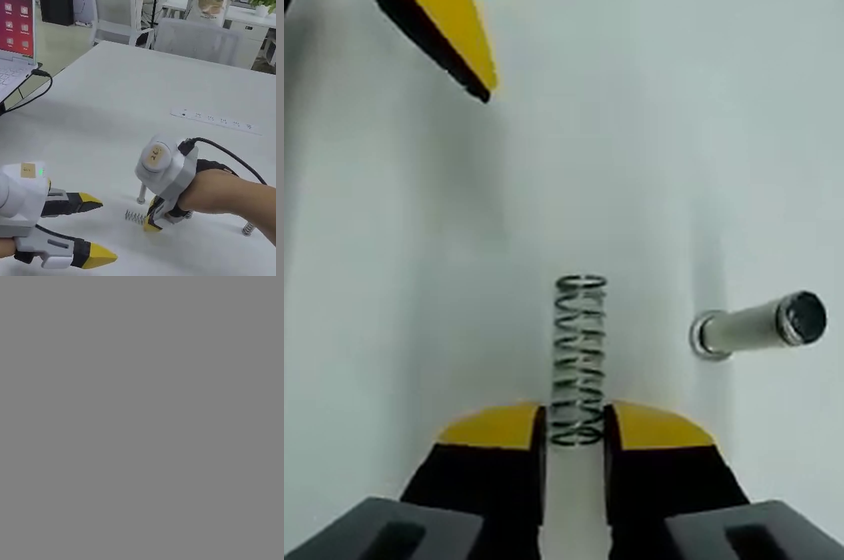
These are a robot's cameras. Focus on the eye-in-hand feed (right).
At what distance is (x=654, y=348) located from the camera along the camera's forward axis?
0.131m

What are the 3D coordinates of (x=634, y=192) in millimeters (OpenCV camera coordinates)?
(25, -30, 142)

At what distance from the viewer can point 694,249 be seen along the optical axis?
0.452 feet

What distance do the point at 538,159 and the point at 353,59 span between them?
104 mm

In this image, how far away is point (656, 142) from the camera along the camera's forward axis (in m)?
0.146

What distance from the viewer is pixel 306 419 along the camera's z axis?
0.126 metres

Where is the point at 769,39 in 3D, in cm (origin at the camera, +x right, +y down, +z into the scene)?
(9.8, -10.9, 15.8)

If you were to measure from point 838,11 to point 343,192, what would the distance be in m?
0.268

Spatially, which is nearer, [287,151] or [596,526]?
[596,526]

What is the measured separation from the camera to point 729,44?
0.156m

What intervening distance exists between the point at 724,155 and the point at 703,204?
0.92 inches

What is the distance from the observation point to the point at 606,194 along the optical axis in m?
0.142

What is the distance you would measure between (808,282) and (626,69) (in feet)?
0.357

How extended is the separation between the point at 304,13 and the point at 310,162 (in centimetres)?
10.5

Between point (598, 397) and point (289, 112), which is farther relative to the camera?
point (289, 112)

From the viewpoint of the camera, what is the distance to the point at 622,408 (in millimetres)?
109

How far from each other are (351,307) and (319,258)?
0.023 meters

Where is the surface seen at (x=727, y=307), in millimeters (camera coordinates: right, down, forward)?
(54, 10, 134)

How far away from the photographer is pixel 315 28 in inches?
6.35

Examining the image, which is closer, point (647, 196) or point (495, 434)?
point (495, 434)

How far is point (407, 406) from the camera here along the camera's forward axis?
127mm

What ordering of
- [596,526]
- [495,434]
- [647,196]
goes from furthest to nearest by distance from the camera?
[647,196] > [596,526] > [495,434]

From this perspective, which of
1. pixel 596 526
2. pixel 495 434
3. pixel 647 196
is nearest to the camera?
pixel 495 434
